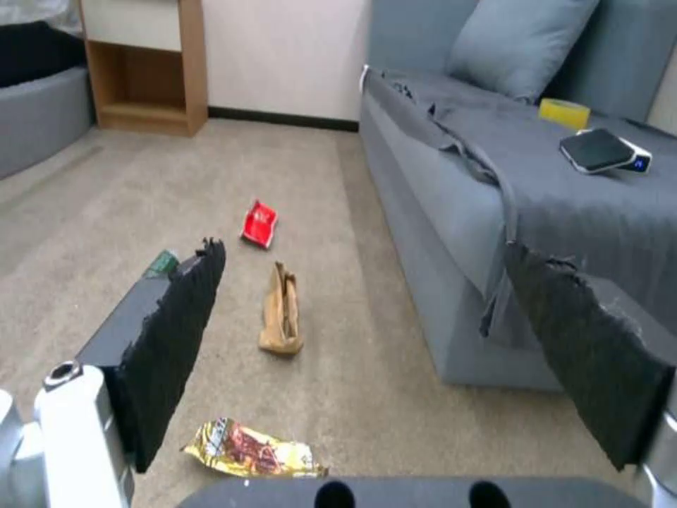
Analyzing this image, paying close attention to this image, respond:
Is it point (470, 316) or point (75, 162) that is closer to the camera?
point (470, 316)

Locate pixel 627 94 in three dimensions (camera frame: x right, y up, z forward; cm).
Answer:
(86.2, 35.7, 101.9)

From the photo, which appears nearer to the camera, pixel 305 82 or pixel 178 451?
pixel 178 451

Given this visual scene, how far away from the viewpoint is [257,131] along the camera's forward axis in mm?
1742

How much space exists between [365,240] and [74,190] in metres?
0.91

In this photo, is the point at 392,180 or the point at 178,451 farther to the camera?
the point at 392,180

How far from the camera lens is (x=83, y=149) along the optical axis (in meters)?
1.31

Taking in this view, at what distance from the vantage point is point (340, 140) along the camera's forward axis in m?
1.77

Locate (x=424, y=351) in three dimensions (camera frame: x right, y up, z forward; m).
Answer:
(0.175, -0.149, 0.702)

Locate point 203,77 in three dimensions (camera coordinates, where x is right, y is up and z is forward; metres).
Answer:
(-0.681, 0.665, 1.710)

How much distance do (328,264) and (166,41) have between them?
1102 mm

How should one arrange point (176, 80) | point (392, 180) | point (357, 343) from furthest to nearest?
point (176, 80)
point (392, 180)
point (357, 343)

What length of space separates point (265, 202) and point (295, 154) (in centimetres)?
44.0

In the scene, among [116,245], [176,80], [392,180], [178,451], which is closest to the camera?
[178,451]

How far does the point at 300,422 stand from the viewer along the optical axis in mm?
552

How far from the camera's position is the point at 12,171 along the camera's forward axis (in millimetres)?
1076

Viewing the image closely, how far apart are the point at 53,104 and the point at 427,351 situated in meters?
1.44

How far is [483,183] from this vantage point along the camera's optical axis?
1.708 feet

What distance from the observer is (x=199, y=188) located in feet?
3.81

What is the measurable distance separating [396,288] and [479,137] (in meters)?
0.34

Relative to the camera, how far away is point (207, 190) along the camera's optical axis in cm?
115.8

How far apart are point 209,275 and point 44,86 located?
60.17 inches

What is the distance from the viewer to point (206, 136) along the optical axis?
1599mm
